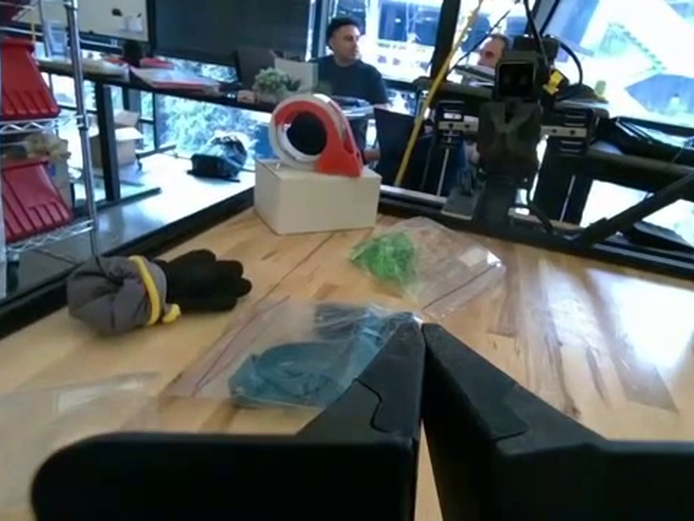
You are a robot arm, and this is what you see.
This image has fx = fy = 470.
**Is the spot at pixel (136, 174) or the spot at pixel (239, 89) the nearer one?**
The spot at pixel (239, 89) is closer to the camera.

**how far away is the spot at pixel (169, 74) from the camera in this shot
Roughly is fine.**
Depth: 2.5 m.

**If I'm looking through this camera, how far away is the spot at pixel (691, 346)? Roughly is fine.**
Approximately 0.5 m.

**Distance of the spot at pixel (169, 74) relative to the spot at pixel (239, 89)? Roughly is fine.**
Just about 0.4 m.

